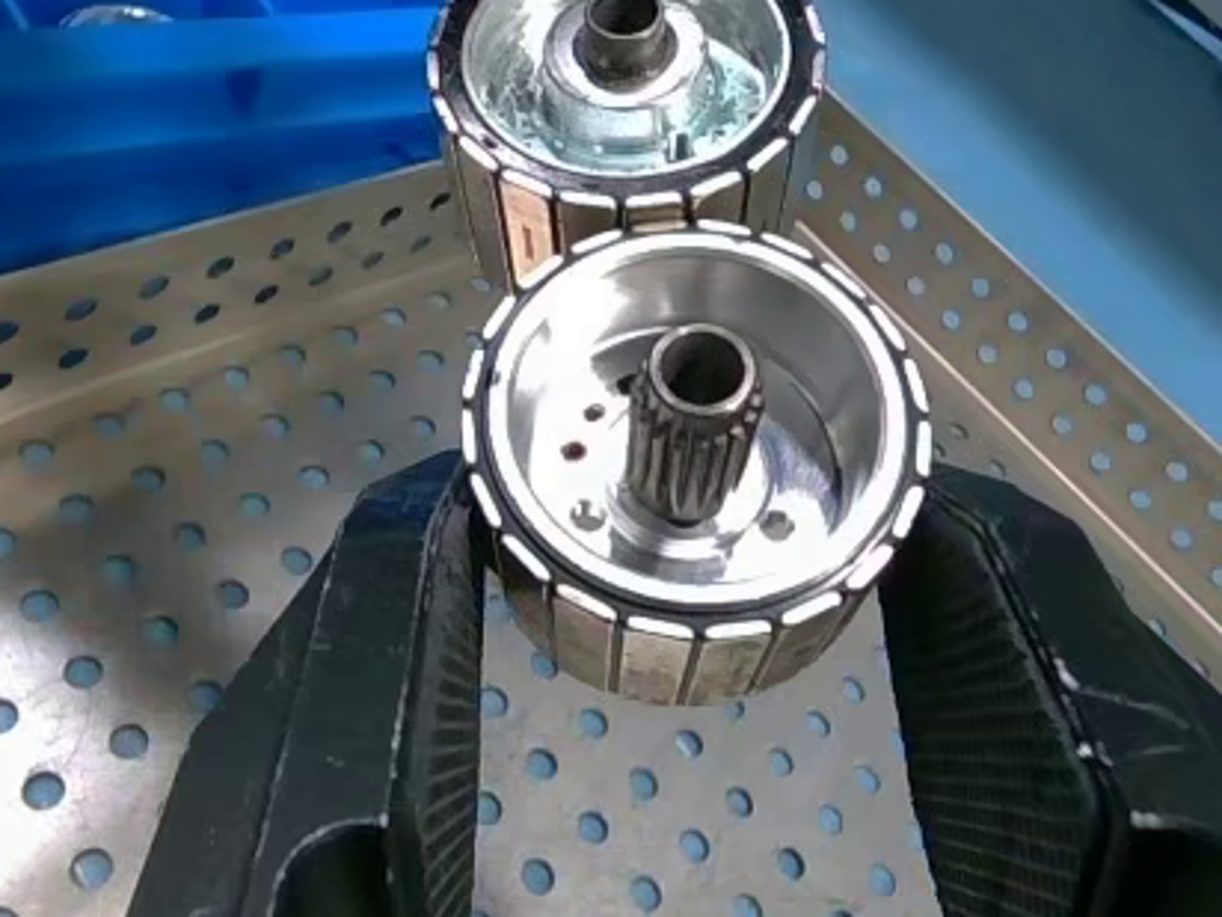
Is the metal roller more than 0.02 meters wide, edge to edge?
yes
